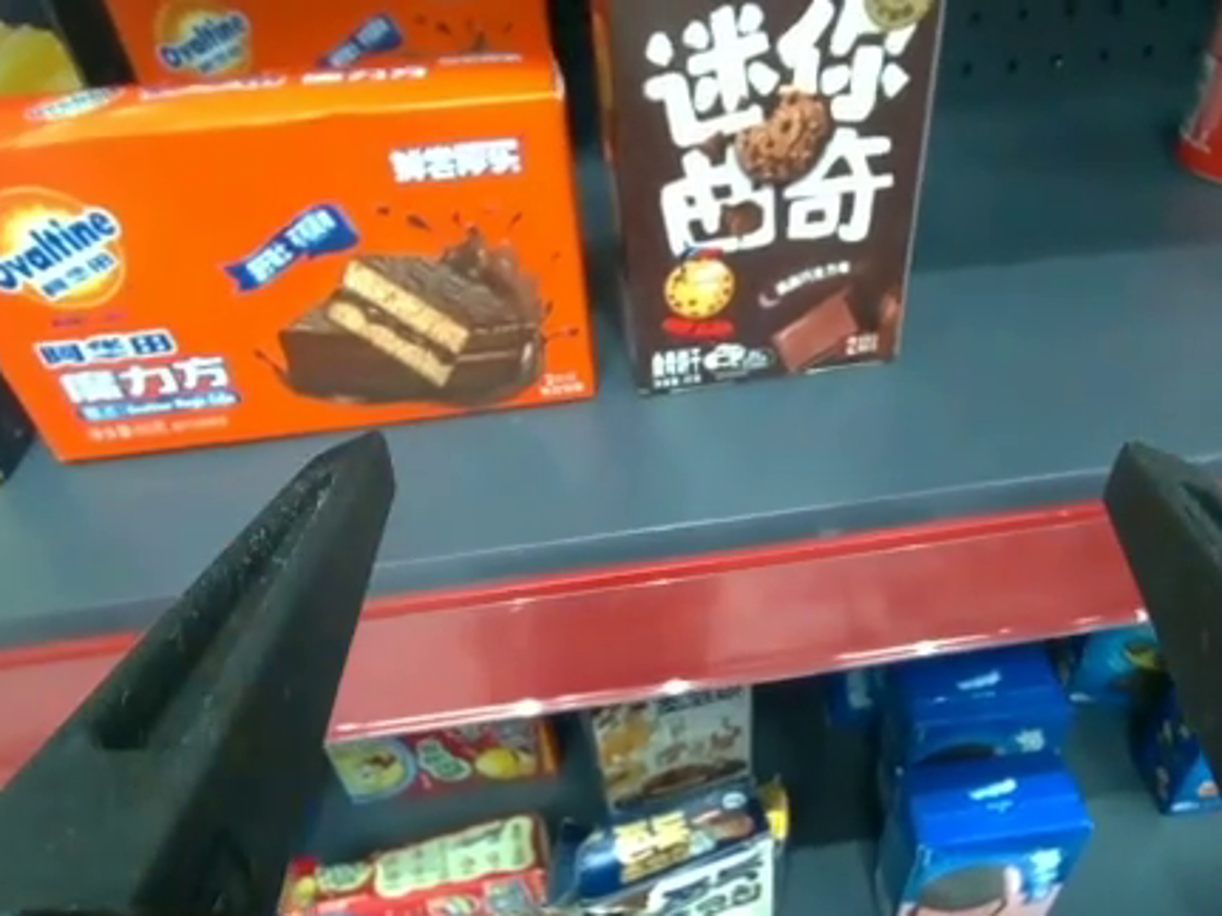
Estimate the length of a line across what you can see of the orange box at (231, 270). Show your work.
True span: about 11.3 cm
Endpoints: (211, 82), (249, 437)
Span in the image = sqrt((249 - 211)^2 + (437 - 82)^2) = 357 px
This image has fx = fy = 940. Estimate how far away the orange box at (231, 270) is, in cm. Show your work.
Distance = focal length * true span / span in the image = 940 * 11.3 / 357 = 29.8 cm
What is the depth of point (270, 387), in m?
0.306
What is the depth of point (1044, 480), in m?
0.285
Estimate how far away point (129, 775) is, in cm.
7.3
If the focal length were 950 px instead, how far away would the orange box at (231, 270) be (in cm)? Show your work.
Distance = focal length * true span / span in the image = 950 * 11.3 / 357 = 30.1 cm
